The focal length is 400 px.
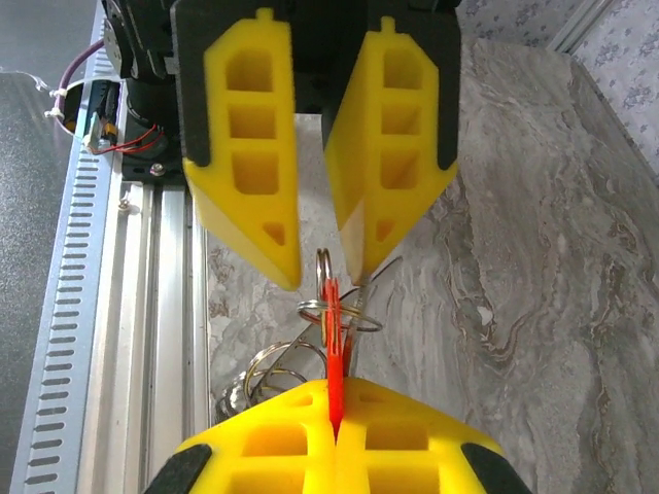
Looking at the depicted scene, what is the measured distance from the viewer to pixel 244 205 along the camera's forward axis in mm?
94

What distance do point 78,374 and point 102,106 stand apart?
0.960 feet

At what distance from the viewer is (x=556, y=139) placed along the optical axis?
25.22 inches

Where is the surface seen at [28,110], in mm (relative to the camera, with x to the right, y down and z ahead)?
(-314, -142, 414)

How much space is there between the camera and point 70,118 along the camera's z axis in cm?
42.6

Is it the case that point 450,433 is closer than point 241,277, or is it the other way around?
point 450,433

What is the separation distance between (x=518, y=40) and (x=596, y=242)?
50.6 centimetres

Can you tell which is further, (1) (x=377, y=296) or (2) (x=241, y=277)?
(1) (x=377, y=296)

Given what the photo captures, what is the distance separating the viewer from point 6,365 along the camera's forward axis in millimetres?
303

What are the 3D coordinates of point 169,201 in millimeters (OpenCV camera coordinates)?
(-164, -47, 407)

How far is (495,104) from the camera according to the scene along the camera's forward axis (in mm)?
643

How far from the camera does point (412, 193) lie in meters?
0.104

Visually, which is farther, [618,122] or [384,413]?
[618,122]

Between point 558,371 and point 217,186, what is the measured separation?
1.495 ft

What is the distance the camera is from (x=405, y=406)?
0.076 m

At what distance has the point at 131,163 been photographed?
0.410m

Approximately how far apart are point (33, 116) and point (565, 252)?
639mm

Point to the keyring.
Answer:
(322, 266)
